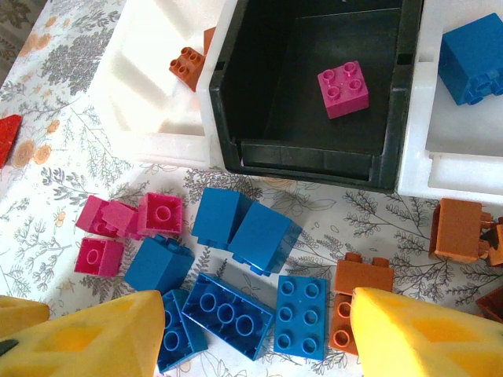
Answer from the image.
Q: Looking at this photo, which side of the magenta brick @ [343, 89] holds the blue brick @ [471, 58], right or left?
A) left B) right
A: B
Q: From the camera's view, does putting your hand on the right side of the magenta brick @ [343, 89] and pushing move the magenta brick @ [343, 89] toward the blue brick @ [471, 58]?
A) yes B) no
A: B
